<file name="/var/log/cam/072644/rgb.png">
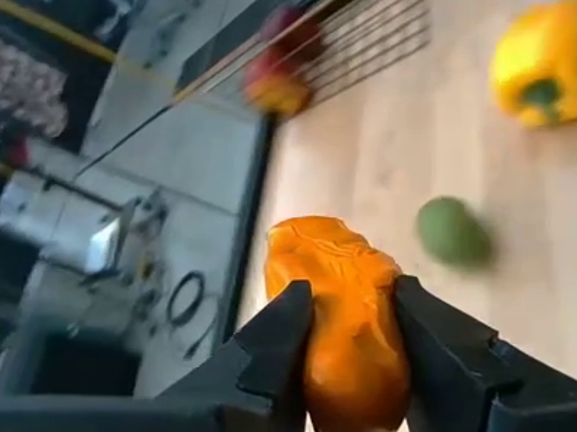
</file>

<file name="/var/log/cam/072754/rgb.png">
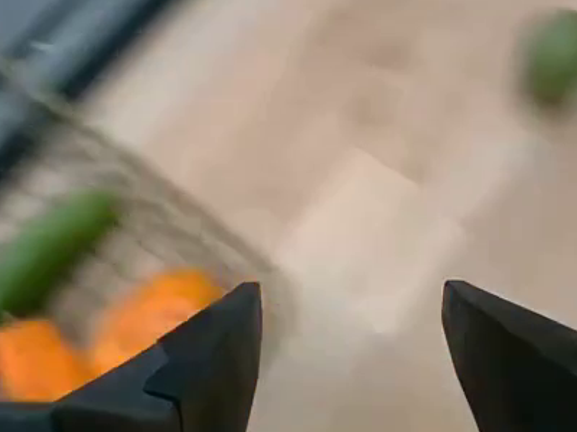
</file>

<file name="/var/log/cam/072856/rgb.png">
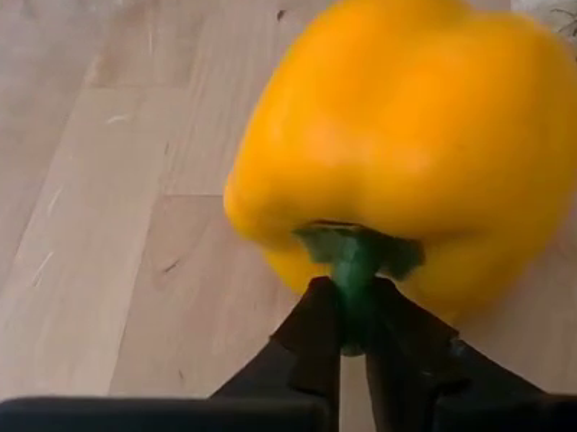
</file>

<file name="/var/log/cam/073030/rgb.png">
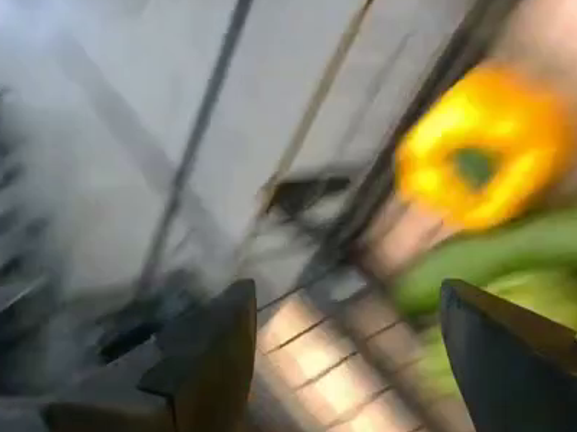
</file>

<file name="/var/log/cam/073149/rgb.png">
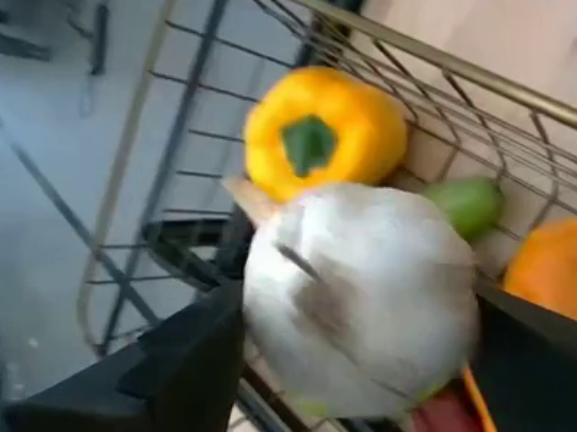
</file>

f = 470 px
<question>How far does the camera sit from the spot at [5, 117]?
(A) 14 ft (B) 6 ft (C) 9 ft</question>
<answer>(C)</answer>
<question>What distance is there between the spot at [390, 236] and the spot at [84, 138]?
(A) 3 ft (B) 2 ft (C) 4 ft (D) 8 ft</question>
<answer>(D)</answer>
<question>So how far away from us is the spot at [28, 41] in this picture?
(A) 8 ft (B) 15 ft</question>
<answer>(A)</answer>
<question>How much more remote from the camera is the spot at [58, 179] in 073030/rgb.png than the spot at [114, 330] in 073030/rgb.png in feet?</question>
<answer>3 ft</answer>
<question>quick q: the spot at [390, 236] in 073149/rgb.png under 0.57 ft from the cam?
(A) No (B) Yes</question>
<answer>(B)</answer>
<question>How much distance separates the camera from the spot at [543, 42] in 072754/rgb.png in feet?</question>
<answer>1 ft</answer>
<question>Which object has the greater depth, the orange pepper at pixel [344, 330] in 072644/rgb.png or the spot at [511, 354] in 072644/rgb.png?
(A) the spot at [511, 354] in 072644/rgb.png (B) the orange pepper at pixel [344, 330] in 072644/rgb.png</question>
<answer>(B)</answer>
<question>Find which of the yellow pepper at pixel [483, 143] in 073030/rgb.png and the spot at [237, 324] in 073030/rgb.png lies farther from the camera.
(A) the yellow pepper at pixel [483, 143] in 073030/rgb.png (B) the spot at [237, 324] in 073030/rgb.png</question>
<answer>(A)</answer>
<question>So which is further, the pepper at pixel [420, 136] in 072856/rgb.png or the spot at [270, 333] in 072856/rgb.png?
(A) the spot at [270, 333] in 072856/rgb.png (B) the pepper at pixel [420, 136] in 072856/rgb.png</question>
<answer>(A)</answer>
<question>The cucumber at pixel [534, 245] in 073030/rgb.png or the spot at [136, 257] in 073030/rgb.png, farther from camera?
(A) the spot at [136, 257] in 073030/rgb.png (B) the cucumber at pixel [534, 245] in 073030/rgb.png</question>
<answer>(A)</answer>
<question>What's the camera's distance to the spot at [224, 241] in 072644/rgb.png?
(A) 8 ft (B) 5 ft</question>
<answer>(A)</answer>
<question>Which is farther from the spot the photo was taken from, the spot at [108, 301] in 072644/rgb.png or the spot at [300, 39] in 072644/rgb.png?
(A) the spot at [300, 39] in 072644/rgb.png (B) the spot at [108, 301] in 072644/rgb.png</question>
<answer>(B)</answer>
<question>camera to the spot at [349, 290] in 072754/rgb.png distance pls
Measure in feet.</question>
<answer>1 ft</answer>
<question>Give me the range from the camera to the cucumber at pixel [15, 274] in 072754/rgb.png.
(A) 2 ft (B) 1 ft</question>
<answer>(B)</answer>
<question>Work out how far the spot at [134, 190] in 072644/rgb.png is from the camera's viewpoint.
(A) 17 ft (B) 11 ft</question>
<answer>(B)</answer>
